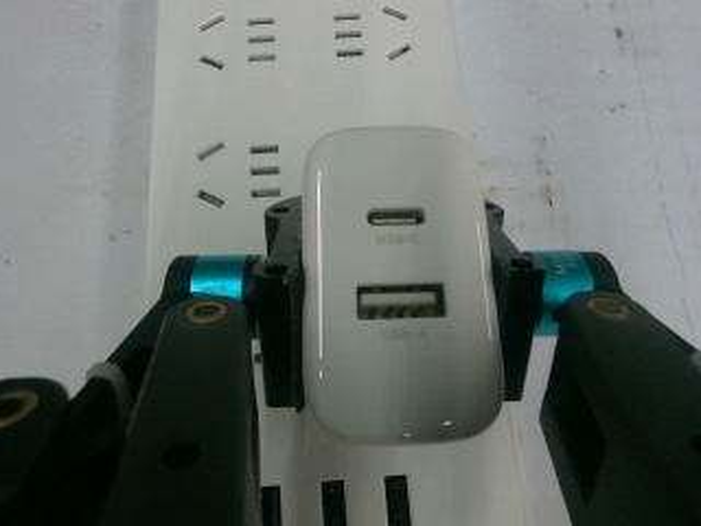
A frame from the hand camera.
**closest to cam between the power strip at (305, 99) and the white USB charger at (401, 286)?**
The white USB charger.

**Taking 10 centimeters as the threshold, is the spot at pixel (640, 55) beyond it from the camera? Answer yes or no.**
Yes

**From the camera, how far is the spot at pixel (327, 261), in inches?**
It's about 3.5 inches away.

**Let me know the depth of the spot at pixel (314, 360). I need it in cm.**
It's 8.3 centimeters away.

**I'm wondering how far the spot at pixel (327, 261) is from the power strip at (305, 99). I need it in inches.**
Somewhere around 2.5 inches.

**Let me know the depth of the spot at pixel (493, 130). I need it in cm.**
16.5 centimeters, roughly.

